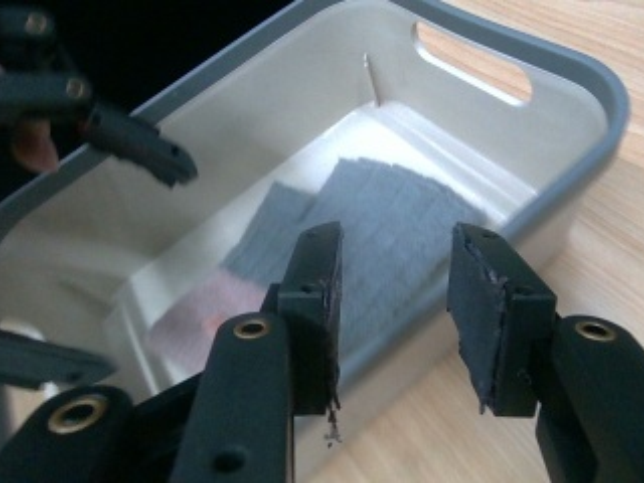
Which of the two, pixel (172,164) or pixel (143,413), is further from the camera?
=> Pixel (172,164)
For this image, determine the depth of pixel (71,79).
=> Approx. 15.5 centimetres
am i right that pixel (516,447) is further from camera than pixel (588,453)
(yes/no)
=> Yes
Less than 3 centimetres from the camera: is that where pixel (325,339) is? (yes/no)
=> No
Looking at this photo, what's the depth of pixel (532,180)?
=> Approx. 23.3 centimetres
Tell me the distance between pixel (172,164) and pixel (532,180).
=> Approx. 18.3 centimetres
